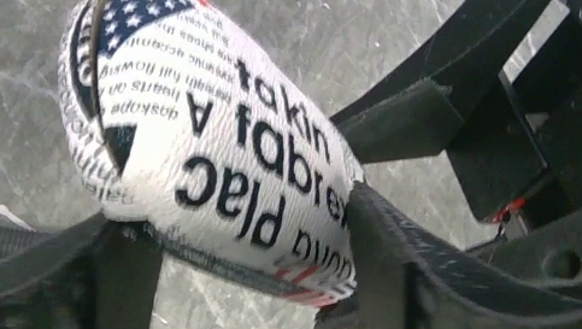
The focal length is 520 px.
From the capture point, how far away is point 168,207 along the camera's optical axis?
0.10 metres

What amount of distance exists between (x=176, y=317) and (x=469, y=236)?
0.30m

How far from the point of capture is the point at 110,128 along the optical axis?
9.2 centimetres

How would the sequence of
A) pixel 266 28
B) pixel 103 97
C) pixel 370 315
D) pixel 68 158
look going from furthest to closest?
pixel 266 28
pixel 68 158
pixel 370 315
pixel 103 97

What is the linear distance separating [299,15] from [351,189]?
16.24 inches

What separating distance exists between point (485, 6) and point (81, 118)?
141mm

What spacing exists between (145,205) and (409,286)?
50 millimetres

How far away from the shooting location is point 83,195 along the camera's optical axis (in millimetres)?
400

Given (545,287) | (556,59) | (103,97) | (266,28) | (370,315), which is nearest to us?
(103,97)

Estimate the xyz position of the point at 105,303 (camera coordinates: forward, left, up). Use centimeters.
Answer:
(9.6, 3.4, -2.5)

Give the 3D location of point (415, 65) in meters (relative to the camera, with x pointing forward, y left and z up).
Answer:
(0.191, -0.046, 0.037)

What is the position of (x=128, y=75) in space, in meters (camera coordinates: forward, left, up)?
(0.092, 0.029, 0.016)

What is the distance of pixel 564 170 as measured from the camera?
17.5 cm

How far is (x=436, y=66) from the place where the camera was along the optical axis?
0.610ft

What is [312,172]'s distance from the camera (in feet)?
0.41

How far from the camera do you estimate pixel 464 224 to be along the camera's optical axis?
20.93 inches

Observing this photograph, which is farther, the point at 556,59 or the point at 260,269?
the point at 556,59

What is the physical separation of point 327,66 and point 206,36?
0.42 metres

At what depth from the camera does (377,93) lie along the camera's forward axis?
7.75 inches

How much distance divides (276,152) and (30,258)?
0.171 feet

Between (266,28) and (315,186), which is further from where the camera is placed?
(266,28)

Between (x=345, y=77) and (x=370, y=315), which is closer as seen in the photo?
(x=370, y=315)

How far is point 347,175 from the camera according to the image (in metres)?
0.14
